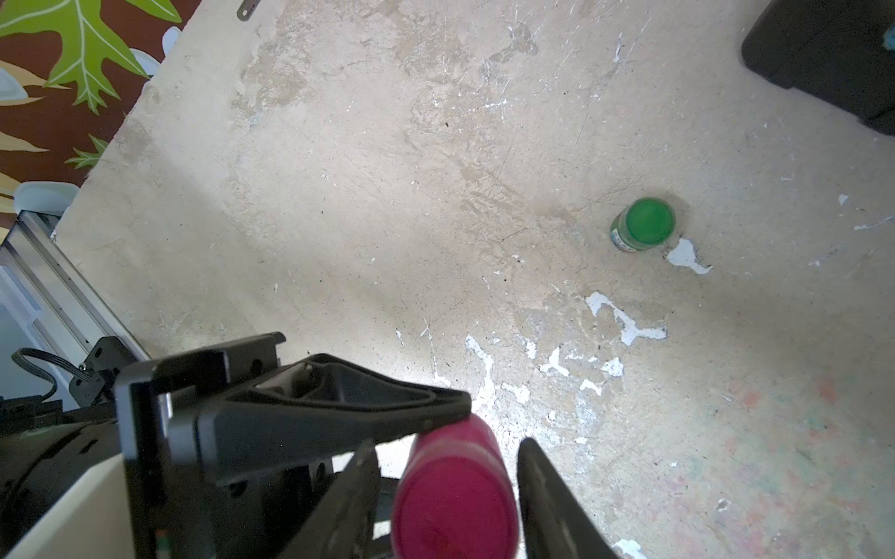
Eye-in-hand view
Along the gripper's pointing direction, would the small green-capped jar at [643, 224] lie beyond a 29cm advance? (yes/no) No.
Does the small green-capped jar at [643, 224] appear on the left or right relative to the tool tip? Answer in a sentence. With the gripper as reference, the small green-capped jar at [643, 224] sits to the right.
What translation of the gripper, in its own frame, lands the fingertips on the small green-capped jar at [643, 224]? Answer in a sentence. It's 13.8cm to the right, 2.1cm up and 15.2cm forward in the gripper's frame.
